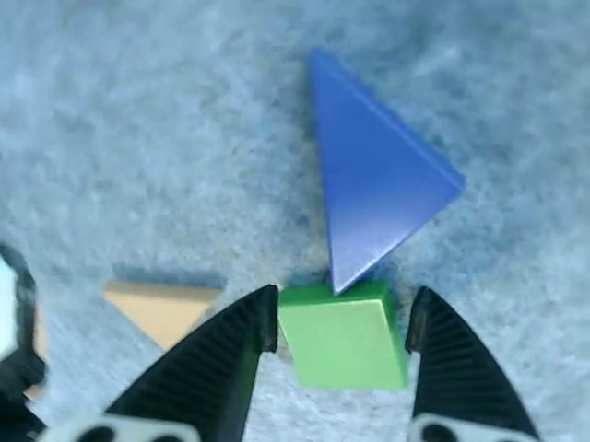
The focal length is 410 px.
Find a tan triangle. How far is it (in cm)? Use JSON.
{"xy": [162, 310], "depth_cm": 14.4}
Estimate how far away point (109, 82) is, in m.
0.12
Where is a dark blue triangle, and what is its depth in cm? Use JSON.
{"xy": [373, 178], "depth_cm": 10.2}
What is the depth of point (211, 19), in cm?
10.6
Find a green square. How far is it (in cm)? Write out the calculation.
Position in the image: (343, 339)
Opposite edges: (288, 343), (400, 334)
Size in pixels = √((400 − 288)² + (343 − 334)²) = 112 px
Real size ≈ 3.5 cm
Depth = focal length × real size ÷ size in pixels = 410 × 3.5 ÷ 112 = 12.8 cm
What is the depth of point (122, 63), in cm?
11.9
